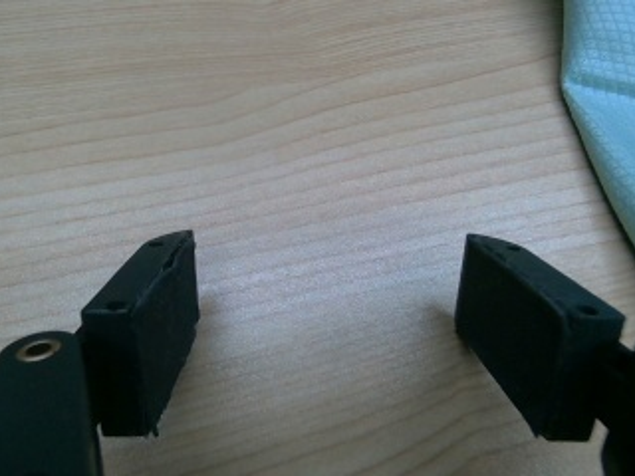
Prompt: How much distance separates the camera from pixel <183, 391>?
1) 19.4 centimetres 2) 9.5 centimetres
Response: 2

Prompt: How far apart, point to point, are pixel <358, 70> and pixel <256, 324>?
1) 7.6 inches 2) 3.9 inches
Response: 2

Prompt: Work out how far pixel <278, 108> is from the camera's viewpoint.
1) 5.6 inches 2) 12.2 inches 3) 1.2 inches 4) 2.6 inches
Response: 1

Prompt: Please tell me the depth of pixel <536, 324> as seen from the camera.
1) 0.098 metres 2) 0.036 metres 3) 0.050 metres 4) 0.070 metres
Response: 4

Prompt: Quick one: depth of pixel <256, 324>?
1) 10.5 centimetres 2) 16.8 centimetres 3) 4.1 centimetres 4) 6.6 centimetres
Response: 1

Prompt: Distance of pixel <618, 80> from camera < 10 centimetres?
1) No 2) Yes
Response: 1

